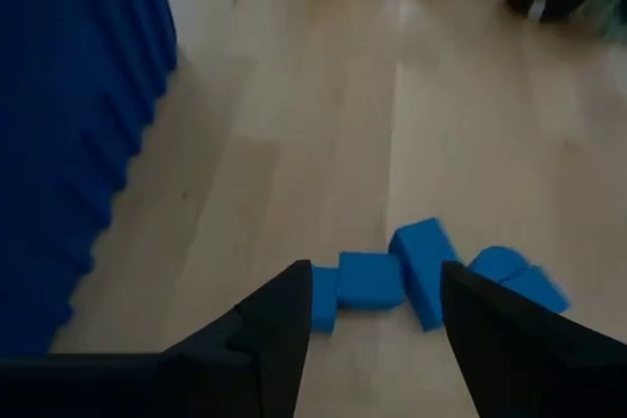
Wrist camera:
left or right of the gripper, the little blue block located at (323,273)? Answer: Left, judging by the image.
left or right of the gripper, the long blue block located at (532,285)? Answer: Right, judging by the image.
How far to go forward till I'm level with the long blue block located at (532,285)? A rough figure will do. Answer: Roughly 9 cm.
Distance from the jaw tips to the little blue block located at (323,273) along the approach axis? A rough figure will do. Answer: 9 cm or so.
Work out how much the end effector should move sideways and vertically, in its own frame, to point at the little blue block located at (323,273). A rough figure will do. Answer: It's 2 cm left and 5 cm down in the gripper's frame.
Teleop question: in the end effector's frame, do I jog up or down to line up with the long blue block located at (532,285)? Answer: In the end effector's frame, pointing straight at the long blue block located at (532,285) requires the gripper to move down.
